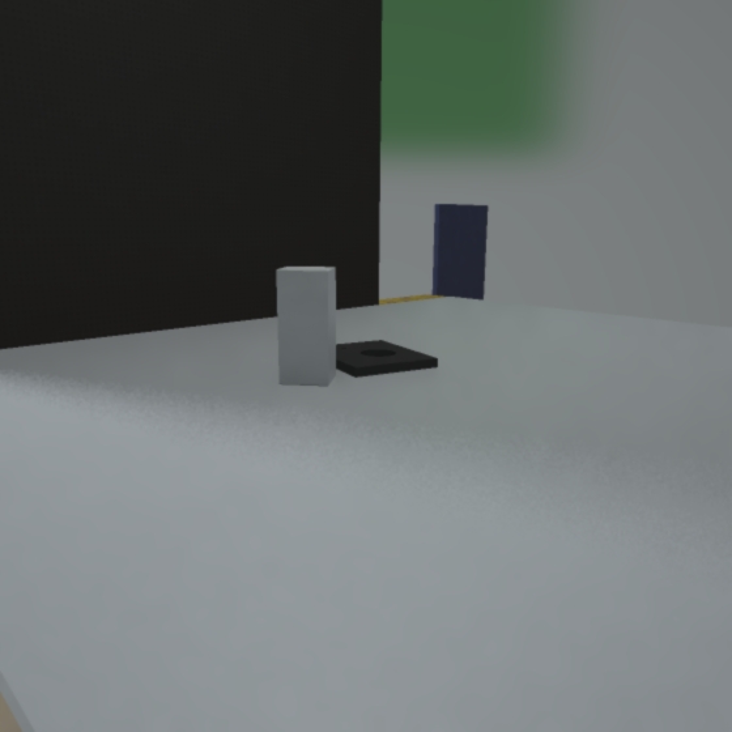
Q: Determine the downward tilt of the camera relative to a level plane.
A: 13 deg.
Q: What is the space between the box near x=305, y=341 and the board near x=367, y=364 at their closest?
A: 1.2cm.
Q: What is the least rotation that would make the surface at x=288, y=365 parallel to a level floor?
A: 90 deg.
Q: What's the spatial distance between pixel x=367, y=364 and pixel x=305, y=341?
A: 7.4cm.
